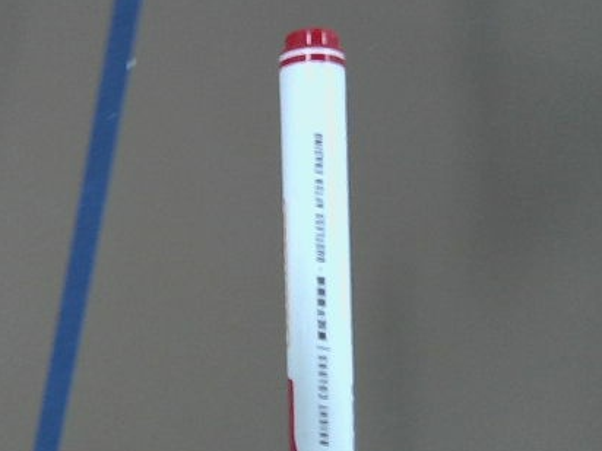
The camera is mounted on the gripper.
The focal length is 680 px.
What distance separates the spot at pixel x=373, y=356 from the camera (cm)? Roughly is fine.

~31 cm

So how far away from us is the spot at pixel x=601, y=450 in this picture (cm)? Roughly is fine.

~35 cm

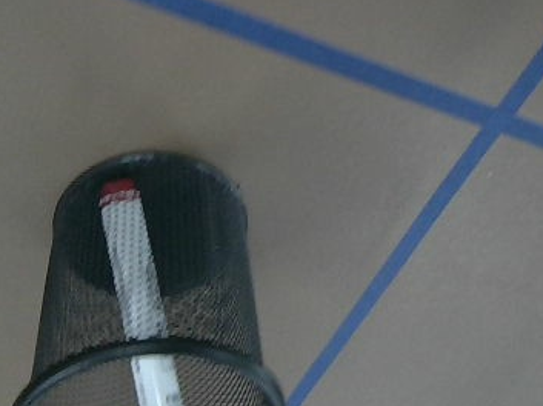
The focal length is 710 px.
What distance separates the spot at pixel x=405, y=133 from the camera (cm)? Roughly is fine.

~31 cm

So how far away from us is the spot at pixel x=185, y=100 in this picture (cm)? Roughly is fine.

~28 cm

